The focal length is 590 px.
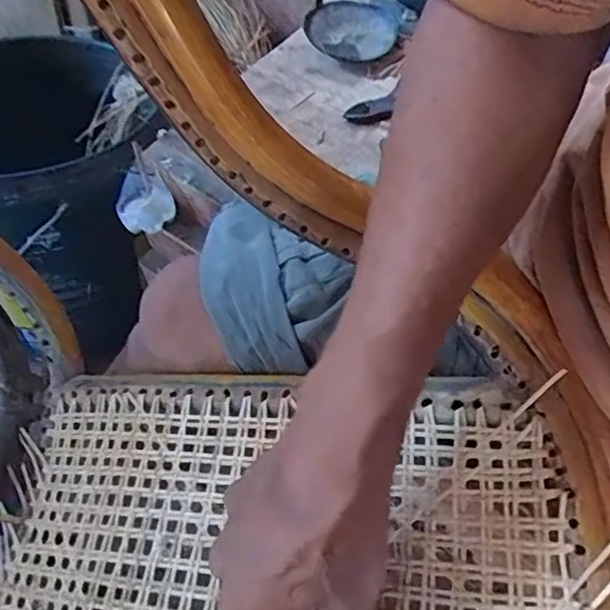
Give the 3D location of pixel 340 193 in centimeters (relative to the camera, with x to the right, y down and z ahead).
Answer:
(2.0, -6.3, 33.2)

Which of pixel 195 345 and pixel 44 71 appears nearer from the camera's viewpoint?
pixel 195 345

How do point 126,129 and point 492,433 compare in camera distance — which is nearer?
point 492,433

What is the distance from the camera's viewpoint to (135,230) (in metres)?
0.58

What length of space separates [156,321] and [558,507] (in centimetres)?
28.5

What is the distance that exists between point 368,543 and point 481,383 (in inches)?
5.18

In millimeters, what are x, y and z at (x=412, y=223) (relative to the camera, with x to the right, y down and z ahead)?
(44, -34, 246)

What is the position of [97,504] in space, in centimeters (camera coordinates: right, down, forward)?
(-13.3, 12.8, 37.9)

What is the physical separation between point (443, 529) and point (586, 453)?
0.270 ft

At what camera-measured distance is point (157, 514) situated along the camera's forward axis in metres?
0.36

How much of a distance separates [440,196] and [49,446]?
1.105 ft

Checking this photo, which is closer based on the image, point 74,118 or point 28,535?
point 28,535

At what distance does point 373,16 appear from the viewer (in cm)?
66.3

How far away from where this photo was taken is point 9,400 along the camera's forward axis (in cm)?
43.5

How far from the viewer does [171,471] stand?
369 mm

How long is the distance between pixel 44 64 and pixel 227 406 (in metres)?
0.57

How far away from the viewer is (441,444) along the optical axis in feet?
1.05

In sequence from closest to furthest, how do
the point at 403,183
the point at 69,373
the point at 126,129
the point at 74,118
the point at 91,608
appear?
the point at 403,183
the point at 91,608
the point at 69,373
the point at 126,129
the point at 74,118

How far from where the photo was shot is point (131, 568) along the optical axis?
1.135 feet

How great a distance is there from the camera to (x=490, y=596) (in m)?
0.28

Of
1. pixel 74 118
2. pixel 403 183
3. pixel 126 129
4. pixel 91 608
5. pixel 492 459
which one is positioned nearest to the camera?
pixel 403 183

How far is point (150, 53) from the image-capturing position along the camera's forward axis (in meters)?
0.28

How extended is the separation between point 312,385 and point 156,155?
0.38 metres
